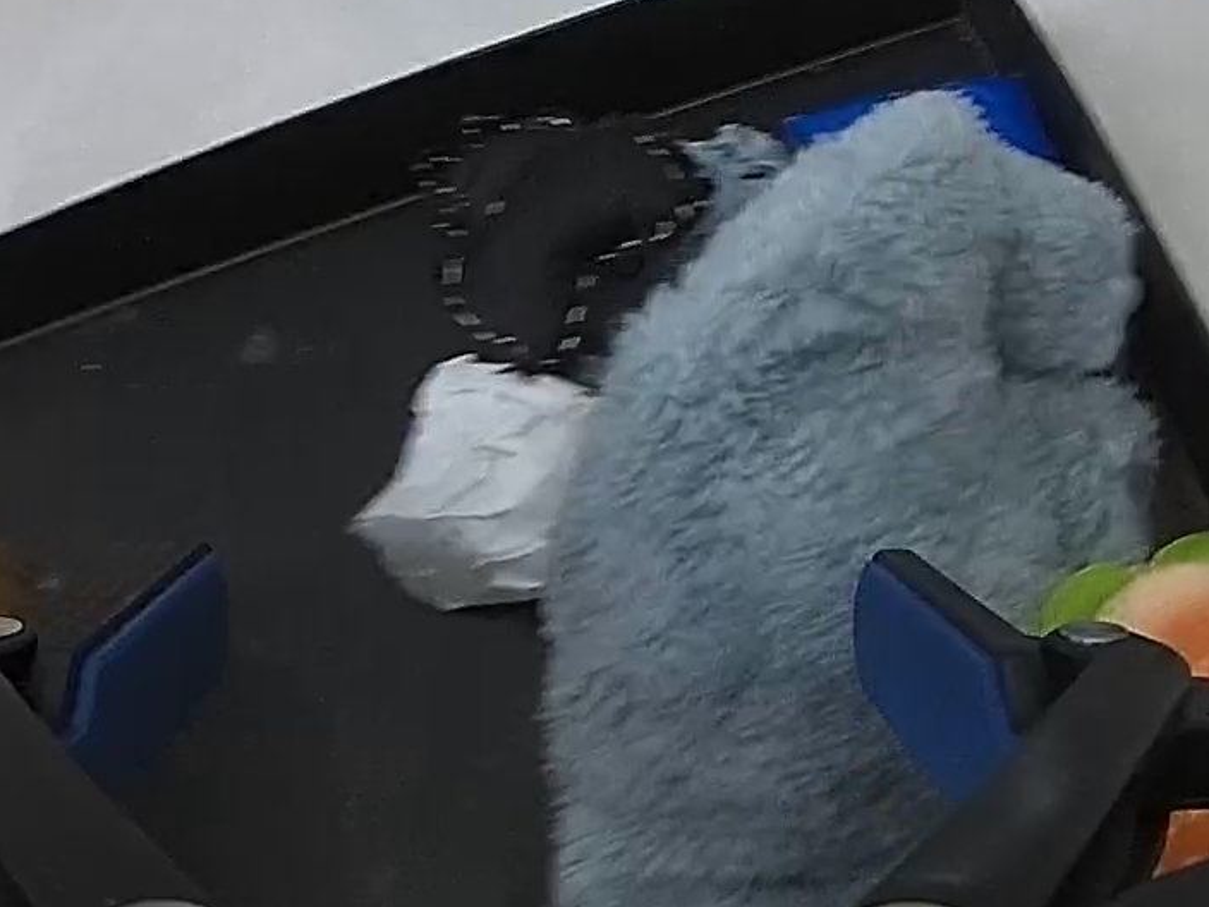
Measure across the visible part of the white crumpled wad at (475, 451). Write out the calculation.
Real size: about 4.7 cm
Endpoints: (434, 609), (498, 366)
Apparent size = sqrt((498 - 434)^2 + (609 - 366)^2) = 251 px
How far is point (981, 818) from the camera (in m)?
0.067
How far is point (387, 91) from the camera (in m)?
0.290
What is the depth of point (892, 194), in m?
0.171
